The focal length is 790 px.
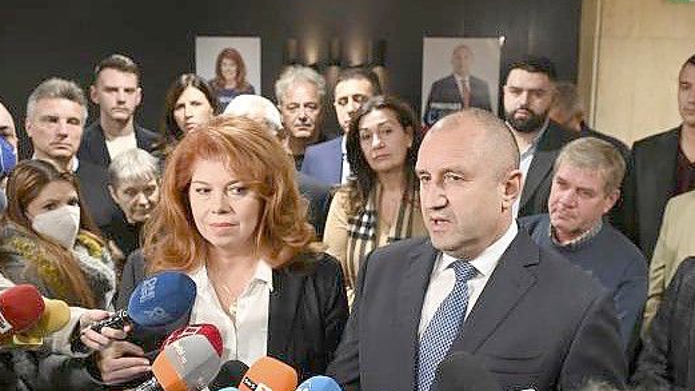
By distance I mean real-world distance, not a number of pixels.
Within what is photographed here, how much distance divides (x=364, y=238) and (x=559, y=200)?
83cm

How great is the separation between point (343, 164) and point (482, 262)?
233cm

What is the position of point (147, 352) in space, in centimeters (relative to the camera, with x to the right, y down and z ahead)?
(-54, 43, 212)

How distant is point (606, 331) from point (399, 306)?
0.50m

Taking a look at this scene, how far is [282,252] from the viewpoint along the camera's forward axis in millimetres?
2172

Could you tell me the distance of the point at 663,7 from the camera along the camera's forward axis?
606cm

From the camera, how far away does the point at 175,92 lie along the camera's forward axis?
4.37 metres

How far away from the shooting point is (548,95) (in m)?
4.27

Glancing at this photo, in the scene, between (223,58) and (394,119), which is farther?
(223,58)

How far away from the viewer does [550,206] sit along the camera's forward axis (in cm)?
302

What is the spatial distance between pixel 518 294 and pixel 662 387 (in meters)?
0.95

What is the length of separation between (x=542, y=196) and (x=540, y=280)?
6.24 feet

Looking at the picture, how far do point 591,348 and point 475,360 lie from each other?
1.24ft

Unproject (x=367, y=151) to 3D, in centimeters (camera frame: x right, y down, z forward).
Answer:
(9, -19, 342)

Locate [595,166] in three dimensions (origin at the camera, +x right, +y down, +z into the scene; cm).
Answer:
(92, -11, 295)

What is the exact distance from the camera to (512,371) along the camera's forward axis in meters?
1.80

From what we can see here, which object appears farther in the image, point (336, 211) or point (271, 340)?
point (336, 211)

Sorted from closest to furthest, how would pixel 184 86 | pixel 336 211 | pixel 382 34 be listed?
pixel 336 211 < pixel 184 86 < pixel 382 34

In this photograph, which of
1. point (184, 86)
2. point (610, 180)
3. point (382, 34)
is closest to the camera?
point (610, 180)

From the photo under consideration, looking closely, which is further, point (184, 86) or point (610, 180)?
point (184, 86)

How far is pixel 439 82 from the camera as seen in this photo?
639 centimetres

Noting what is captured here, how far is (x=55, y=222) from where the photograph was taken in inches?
110

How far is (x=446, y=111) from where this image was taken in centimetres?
640
